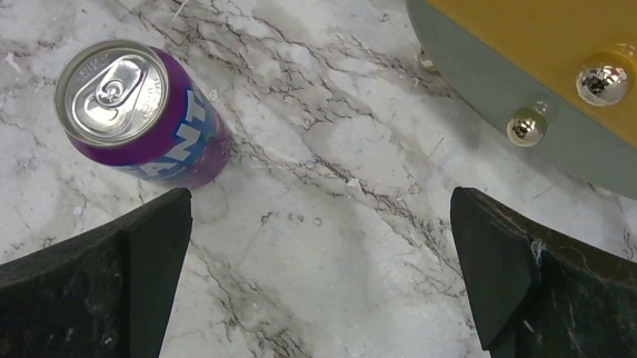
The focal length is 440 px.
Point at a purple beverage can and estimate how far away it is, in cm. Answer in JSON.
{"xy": [132, 111], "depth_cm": 20.4}
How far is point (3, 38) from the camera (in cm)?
33.3
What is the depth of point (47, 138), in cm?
31.5
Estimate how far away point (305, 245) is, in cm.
30.1
